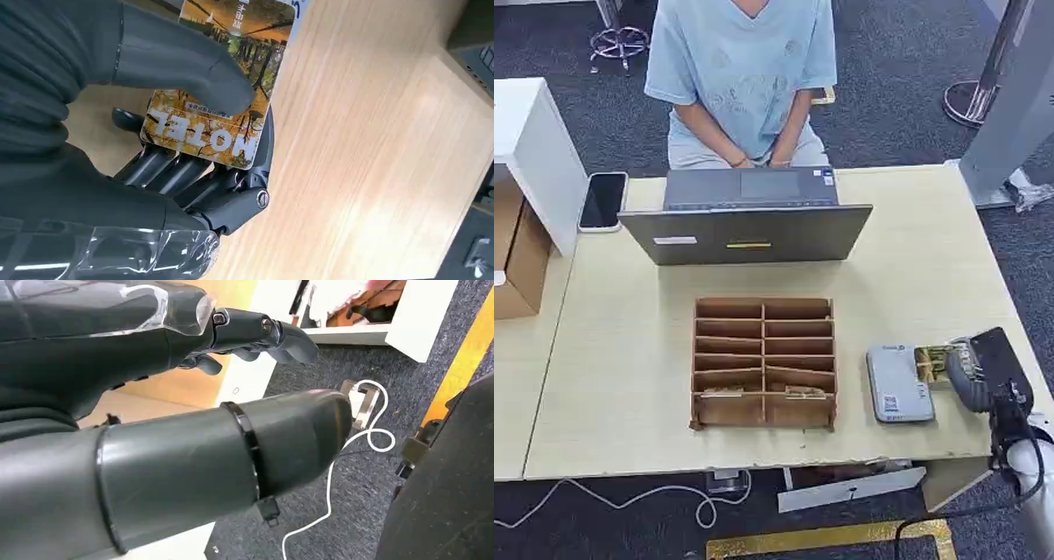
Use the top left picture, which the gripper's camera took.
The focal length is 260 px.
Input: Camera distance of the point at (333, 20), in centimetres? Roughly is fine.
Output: 19
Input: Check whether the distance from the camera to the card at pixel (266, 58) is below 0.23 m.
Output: yes
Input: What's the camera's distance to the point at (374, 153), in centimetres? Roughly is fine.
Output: 26
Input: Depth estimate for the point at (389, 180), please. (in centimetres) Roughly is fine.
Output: 29
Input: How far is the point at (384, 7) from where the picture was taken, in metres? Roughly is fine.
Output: 0.21
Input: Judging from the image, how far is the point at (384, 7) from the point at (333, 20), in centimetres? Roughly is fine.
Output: 6
